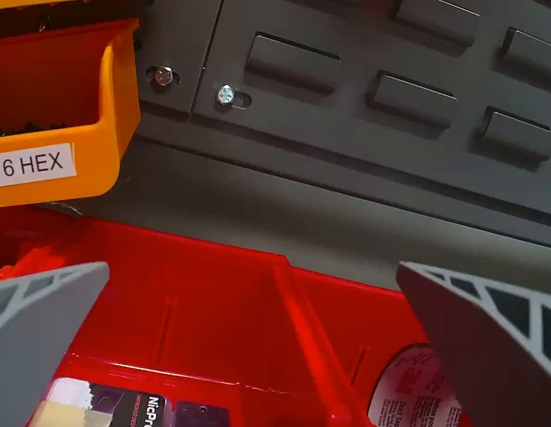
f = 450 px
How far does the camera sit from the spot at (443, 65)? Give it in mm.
252 mm
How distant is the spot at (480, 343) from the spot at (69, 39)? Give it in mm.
195 mm
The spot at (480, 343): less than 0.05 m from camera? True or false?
false
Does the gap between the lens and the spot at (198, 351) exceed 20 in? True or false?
false
